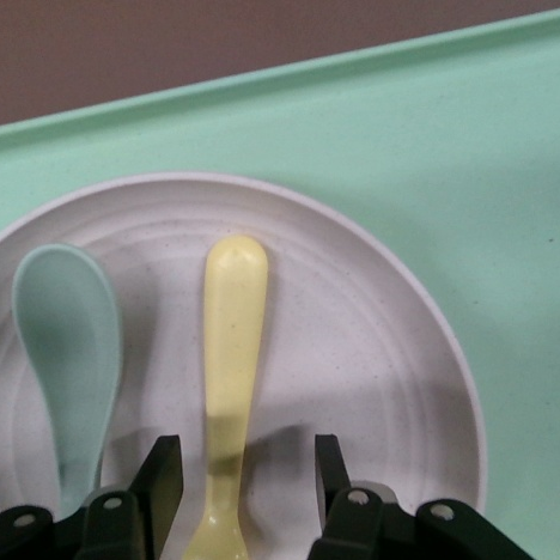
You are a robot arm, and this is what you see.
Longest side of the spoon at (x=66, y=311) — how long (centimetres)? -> Approx. 7.7 centimetres
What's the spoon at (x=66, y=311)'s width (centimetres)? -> Approx. 2.9 centimetres
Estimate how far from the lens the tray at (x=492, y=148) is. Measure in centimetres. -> Approx. 16.9 centimetres
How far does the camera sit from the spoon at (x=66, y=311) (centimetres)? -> Approx. 15.6 centimetres
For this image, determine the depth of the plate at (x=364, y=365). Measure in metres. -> Approx. 0.171 metres
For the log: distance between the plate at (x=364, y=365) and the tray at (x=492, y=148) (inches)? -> Approx. 3.6 inches
